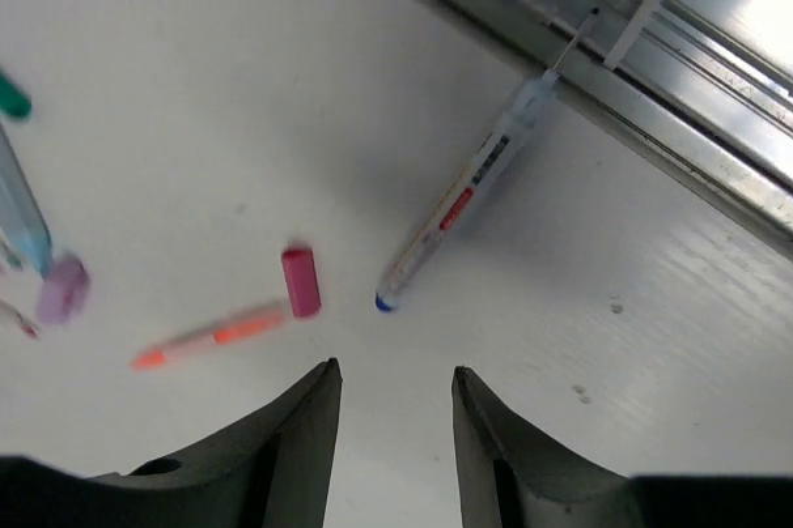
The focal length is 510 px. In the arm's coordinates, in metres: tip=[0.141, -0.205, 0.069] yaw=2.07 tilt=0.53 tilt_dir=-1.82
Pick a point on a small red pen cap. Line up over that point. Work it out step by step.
Small red pen cap: pixel (297, 260)
Going straight down, the gripper lands at: (469, 286)
Error right in the image ≈ -0.075 m
Error up in the image ≈ 0.001 m
Image right, in the arm's axes = (cos(yaw), sin(yaw)) = (cos(2.07), sin(2.07)) = (-0.479, 0.878)
Image up, in the arm's axes = (-sin(yaw), cos(yaw)) = (-0.878, -0.479)
Move = error right · image right + error up · image up = -0.075 · (-0.479, 0.878) + 0.001 · (-0.878, -0.479) = (0.035, -0.066) m
Target = tip + move = (0.141, -0.205) + (0.035, -0.066) = (0.176, -0.271) m
Distance to move = √(0.035² + (-0.066)²) = 0.075 m
Already lined up (within 0.02 m)? 0.075 ≥ 0.02, so no
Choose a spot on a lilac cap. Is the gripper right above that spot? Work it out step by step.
Lilac cap: pixel (66, 288)
Going straight down, the gripper lands at: (469, 286)
Error right in the image ≈ -0.226 m
Error up in the image ≈ -0.039 m
Image right, in the arm's axes = (cos(yaw), sin(yaw)) = (cos(2.07), sin(2.07)) = (-0.479, 0.878)
Image up, in the arm's axes = (-sin(yaw), cos(yaw)) = (-0.878, -0.479)
Move = error right · image right + error up · image up = -0.226 · (-0.479, 0.878) + (-0.039) · (-0.878, -0.479) = (0.142, -0.180) m
Target = tip + move = (0.141, -0.205) + (0.142, -0.180) = (0.283, -0.385) m
Distance to move = √(0.142² + (-0.180)²) = 0.229 m
Lined up (within 0.02 m)? 0.229 ≥ 0.02, so no
